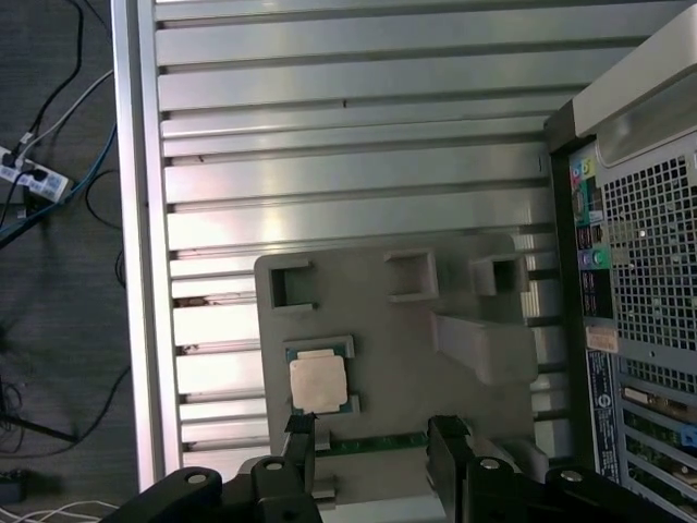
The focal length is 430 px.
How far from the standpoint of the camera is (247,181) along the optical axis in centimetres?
36.2

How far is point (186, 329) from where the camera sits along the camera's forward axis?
14.01 inches

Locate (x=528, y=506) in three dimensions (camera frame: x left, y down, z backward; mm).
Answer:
(-41, 54, -97)

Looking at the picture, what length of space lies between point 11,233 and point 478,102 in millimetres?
1234

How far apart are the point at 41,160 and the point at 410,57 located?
1215mm

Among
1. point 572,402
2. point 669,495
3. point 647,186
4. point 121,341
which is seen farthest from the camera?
point 121,341

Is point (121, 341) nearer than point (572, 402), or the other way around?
point (572, 402)

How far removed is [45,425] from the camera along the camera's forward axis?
3.784 ft

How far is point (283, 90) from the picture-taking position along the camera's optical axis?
0.366 metres

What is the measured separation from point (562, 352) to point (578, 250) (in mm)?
88

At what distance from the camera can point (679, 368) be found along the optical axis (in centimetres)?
25.1

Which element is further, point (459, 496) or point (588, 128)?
point (588, 128)

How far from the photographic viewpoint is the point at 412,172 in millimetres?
366

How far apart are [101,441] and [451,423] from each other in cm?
130.1

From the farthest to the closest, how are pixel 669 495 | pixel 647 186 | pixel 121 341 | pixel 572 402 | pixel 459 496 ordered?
pixel 121 341 → pixel 572 402 → pixel 669 495 → pixel 647 186 → pixel 459 496

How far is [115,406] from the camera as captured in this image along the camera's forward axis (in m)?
1.154

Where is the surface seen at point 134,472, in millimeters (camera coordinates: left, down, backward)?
(578, 555, -1151)

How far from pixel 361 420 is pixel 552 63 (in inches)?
13.59

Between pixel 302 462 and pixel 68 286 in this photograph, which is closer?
pixel 302 462

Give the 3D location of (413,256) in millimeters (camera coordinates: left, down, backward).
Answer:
(-49, -8, -327)

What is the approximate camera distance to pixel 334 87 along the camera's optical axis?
0.367m

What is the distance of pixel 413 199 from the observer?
0.365 meters

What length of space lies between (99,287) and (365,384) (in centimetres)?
106.7
